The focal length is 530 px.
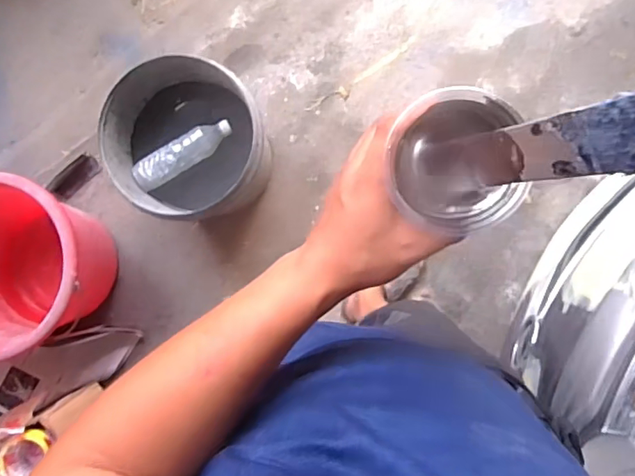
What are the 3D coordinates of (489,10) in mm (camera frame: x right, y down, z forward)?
(425, -570, 1315)

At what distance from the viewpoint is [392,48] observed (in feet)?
4.38

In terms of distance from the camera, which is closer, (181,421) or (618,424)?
(181,421)

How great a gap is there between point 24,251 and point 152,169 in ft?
1.51

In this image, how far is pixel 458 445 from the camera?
0.30m

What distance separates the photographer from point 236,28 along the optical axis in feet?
4.32

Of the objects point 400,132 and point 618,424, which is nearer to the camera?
point 400,132

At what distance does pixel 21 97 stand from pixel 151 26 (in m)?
0.43

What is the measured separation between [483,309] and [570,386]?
21.91 inches

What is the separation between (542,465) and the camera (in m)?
0.31

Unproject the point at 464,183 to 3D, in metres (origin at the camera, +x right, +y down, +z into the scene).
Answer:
(0.092, -0.036, 0.341)

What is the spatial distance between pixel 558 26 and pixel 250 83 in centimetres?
77.8

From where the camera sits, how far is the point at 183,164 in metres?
1.08

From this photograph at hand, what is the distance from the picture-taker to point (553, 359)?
829mm

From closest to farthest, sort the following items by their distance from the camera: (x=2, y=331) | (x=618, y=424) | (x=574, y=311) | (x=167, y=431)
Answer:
(x=167, y=431), (x=618, y=424), (x=574, y=311), (x=2, y=331)

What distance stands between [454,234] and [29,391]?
1.25 meters

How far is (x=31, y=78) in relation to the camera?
4.586ft

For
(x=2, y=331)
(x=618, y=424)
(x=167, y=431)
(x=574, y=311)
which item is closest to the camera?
(x=167, y=431)

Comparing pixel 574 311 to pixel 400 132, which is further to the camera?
pixel 574 311

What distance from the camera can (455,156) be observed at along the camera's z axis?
339 millimetres

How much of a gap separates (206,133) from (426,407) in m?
0.86

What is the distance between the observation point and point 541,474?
0.31 metres

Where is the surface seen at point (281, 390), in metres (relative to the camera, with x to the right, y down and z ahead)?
(-0.028, 0.112, 0.397)
